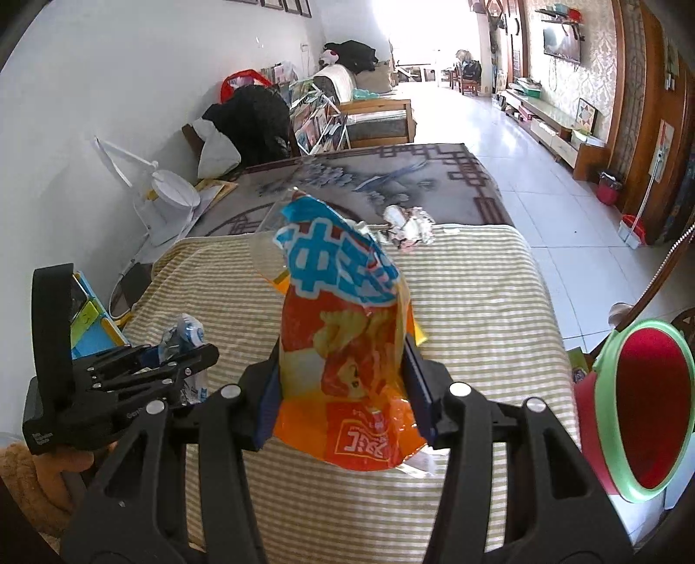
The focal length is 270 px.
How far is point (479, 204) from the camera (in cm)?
44.3
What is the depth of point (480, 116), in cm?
271.7
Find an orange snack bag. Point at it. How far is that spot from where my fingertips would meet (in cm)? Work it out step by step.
Where the fingertips would meet: pixel (348, 346), depth ≈ 12.9 cm
Orange snack bag: pixel (346, 412), depth ≈ 9.7 cm
Ahead = object depth − fingertip depth = 9.7 − 12.9 = -3.2 cm
Right of the fingertips ≈ -0.1 cm
Down from the fingertips ≈ 2.0 cm
Distance = √(ahead² + right² + down²) = √((-3.2)² + (-0.1)² + 2.0²) = 3.8 cm
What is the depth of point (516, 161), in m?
1.899
